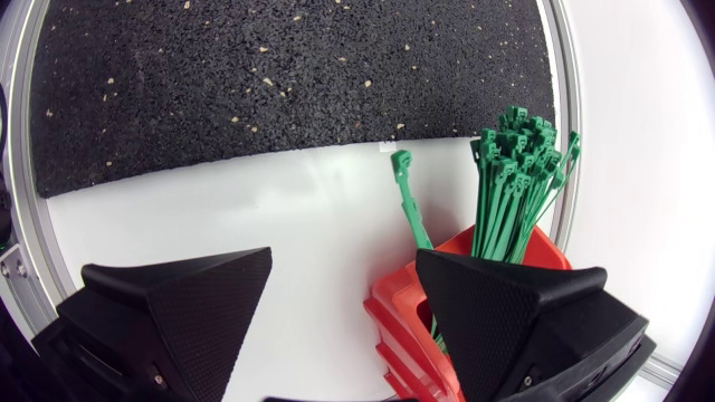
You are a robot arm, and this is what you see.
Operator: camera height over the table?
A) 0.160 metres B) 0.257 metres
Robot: A
